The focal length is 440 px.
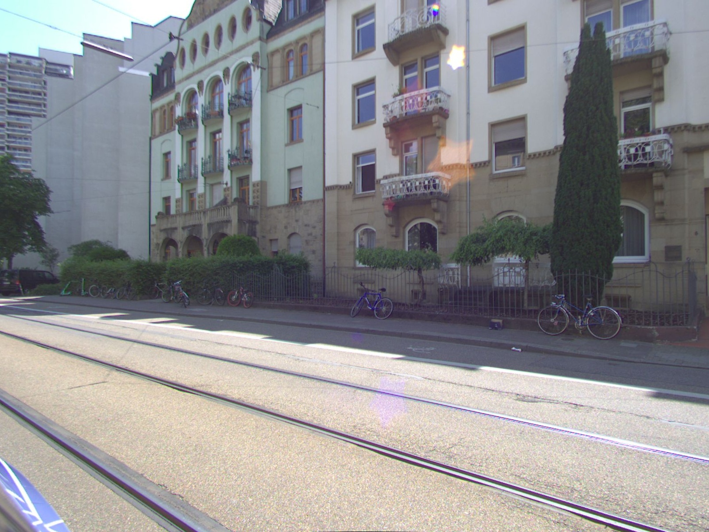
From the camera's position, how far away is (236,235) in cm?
2181

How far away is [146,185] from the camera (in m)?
42.0

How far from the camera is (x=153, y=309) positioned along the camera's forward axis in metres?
19.1

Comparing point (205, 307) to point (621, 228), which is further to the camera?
point (205, 307)

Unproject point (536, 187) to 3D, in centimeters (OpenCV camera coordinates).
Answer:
(694, -290, 1657)

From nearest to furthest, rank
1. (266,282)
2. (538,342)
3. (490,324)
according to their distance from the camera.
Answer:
1. (538,342)
2. (490,324)
3. (266,282)

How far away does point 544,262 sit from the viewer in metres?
16.4

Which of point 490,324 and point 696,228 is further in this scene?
point 696,228

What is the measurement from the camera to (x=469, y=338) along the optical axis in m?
9.62

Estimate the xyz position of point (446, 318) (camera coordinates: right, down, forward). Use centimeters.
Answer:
(255, 142, 1213)

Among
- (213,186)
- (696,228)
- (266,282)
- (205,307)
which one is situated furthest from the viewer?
(213,186)

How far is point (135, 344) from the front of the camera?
30.8 ft

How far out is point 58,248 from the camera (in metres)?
56.2

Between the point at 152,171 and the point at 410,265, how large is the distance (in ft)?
95.8

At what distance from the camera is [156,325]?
13.1 m

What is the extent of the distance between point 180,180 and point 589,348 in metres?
29.5

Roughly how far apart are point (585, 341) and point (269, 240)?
2044cm

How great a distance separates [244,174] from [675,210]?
2240cm

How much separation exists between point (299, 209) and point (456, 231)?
10063 millimetres

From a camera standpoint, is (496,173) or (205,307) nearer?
(496,173)

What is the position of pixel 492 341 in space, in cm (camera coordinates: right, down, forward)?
(292, 156, 930)

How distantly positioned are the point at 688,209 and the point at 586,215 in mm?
5602

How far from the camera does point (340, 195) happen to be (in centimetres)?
2296
